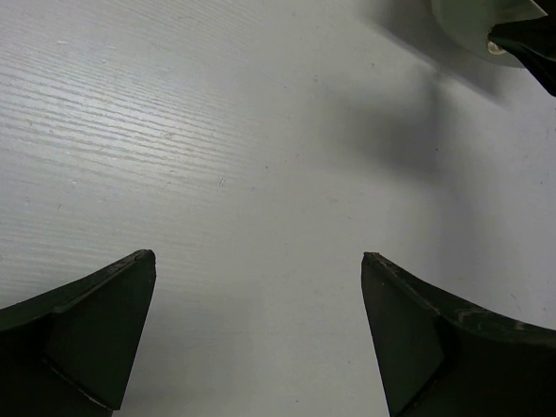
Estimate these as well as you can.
Range to the surface at (265, 276)? (in centimetres) No need to be exact. Answer in JSON.
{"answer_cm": 29}

which is nearer, the surface at (161, 356) or the surface at (425, 245)
Answer in JSON.
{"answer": "surface at (161, 356)"}

What depth does the camera see the surface at (512, 124) at? (in centimetres) No need to be exact. Answer in JSON.
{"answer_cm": 47}

What distance separates the surface at (134, 416) from the camera? (in centimetres) No need to be exact. Answer in JSON.
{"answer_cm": 24}

How far off is the surface at (251, 377) from whoever took this picture? (in centimetres) No need to be exact. Answer in JSON.
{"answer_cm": 28}

Compute the norm of the vector from the surface at (450, 206) to the surface at (512, 124). (in centimetres) No need to be exact. Answer in JSON.
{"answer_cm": 16}

dist the surface at (161, 356) to the surface at (425, 245)? (in centimetres) No need to be exact. Answer in JSON.
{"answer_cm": 28}

What's the depth to the surface at (450, 206)? (in centimetres) No need to be exact. Answer in JSON.
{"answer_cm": 40}

